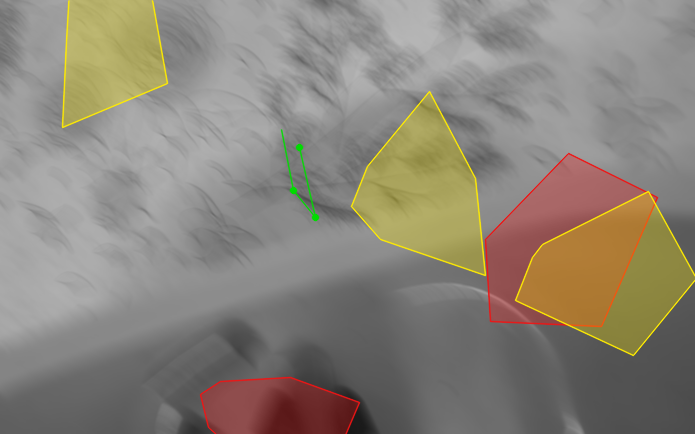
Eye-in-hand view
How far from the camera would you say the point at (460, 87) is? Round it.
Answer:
The camera is 11 cm from the point at (460, 87).
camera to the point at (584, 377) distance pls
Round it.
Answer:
The depth is 10 cm.
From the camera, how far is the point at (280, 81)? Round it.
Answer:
About 11 cm.
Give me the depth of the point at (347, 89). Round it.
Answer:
Somewhere near 11 cm.
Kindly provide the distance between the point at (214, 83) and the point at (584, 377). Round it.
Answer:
That's roughly 15 cm.
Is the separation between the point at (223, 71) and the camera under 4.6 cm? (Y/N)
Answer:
N
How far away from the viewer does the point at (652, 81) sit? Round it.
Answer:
Maybe 11 cm.
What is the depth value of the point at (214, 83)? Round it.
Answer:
Roughly 11 cm from the viewpoint.
